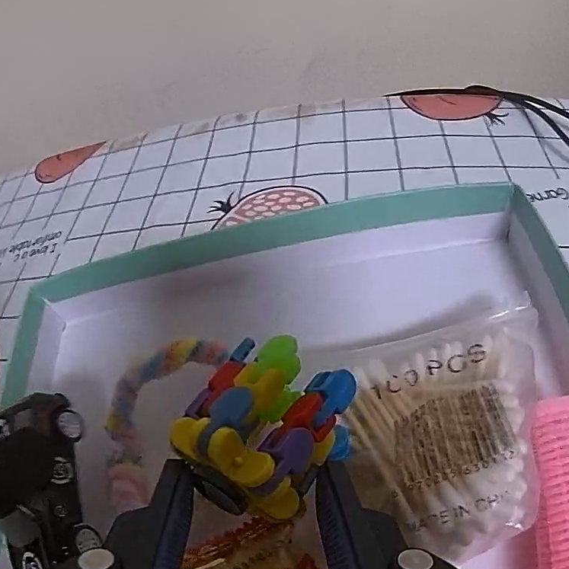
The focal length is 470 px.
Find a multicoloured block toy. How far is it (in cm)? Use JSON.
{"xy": [259, 467], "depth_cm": 10.2}
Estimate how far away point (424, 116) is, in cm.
24.3
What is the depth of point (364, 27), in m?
0.274
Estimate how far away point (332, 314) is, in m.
0.188
